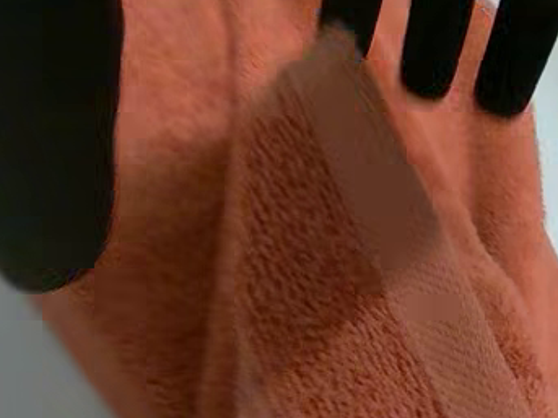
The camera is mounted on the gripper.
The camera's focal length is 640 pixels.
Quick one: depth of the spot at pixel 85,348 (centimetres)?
17 cm
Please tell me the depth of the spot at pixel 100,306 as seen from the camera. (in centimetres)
18 cm
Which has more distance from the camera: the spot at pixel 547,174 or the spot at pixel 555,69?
the spot at pixel 555,69
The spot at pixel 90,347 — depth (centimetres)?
17 cm
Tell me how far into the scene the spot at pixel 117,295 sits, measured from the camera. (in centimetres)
18 cm
